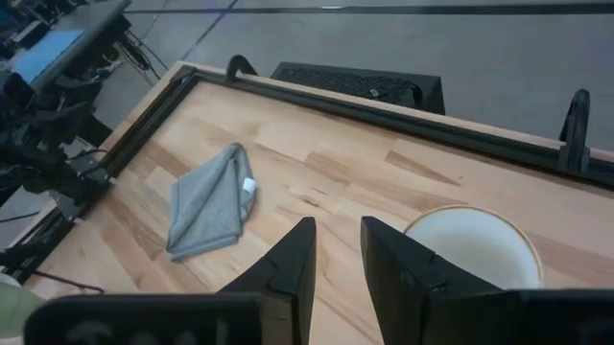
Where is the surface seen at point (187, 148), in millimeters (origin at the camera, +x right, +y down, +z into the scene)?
(-249, -54, 644)

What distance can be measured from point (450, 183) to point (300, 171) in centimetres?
21.3

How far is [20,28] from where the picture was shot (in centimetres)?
117.8

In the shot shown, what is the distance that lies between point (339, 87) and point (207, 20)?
9.373 ft

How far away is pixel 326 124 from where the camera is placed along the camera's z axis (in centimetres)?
50.9

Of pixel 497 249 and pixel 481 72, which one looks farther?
pixel 481 72

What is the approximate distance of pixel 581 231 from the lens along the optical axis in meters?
0.29

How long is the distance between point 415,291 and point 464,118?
150.3cm

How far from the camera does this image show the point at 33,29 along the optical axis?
3.746ft

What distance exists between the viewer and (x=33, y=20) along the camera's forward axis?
1.19 m

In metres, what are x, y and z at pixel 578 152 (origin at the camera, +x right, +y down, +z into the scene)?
(0.266, -0.021, 0.303)

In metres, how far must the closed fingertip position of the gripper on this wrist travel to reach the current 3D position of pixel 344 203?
0.31

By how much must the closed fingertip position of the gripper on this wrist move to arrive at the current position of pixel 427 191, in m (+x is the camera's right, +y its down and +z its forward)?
(0.136, 0.003, 0.271)

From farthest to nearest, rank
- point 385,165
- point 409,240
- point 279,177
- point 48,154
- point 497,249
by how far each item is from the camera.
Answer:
point 48,154 → point 279,177 → point 385,165 → point 497,249 → point 409,240

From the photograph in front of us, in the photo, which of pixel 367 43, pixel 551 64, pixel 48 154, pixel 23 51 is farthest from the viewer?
pixel 367 43

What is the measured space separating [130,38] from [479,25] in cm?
174.0

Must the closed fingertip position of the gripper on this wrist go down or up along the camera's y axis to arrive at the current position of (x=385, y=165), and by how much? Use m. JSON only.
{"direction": "up", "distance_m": 0.030}

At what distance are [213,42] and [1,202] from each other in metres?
2.42

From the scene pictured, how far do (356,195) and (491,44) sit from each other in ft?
5.14

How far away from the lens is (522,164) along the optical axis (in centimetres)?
34.8

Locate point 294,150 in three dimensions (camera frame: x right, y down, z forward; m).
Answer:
(-0.022, -0.038, 0.510)

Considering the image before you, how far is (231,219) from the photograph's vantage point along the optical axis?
477 mm

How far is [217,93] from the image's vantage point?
0.70 meters

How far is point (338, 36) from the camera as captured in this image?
2119mm

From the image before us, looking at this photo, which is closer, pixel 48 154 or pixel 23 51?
pixel 48 154

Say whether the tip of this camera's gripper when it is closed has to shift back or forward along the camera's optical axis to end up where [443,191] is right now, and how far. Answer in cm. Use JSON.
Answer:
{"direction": "forward", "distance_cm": 26.2}
